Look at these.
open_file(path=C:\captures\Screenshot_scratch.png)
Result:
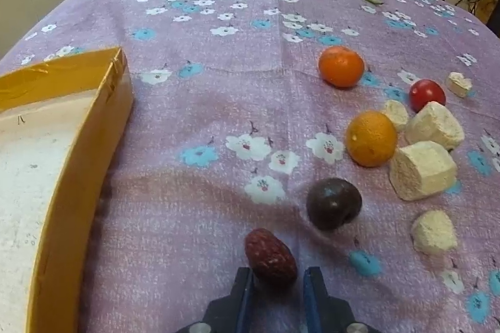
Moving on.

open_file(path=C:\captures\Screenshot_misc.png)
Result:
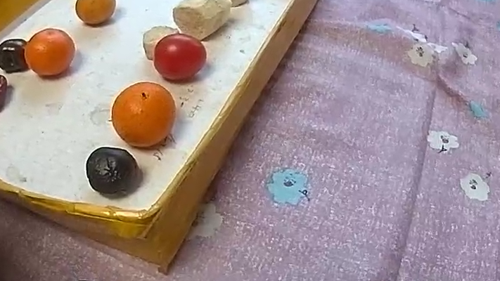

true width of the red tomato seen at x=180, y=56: 3.4 centimeters
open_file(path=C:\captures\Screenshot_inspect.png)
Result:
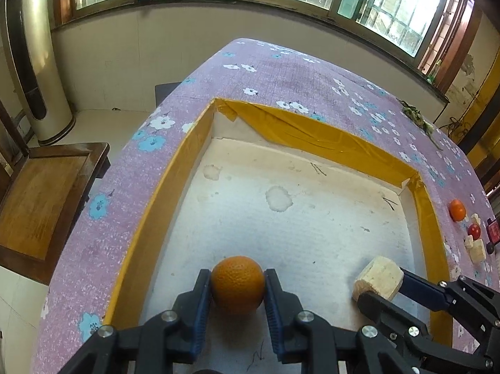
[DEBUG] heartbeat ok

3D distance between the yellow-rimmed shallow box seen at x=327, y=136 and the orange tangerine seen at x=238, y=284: 15.5 centimeters
